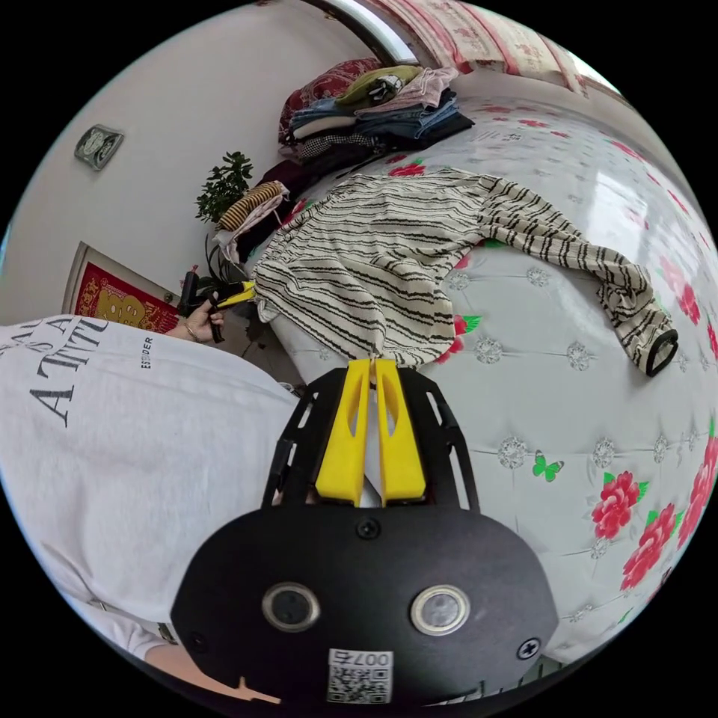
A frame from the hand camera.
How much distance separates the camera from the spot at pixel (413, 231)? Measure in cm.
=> 40.3 cm
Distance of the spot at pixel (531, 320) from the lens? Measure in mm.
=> 254 mm
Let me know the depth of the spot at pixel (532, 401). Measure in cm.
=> 22.4 cm
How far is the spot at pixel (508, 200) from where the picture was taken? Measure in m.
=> 0.329 m
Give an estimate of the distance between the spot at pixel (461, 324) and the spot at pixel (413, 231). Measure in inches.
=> 9.9 in
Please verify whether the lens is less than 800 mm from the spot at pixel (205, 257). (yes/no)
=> no
